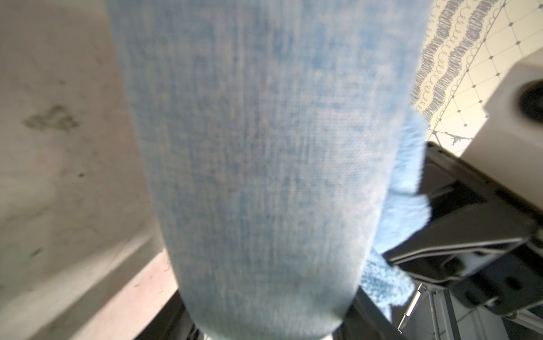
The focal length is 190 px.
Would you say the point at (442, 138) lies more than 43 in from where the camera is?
no

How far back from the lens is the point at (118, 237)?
7.6 cm

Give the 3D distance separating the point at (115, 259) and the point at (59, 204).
3.2 cm

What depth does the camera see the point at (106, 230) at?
7.1 cm

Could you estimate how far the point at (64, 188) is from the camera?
5.6 cm

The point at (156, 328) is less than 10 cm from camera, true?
yes

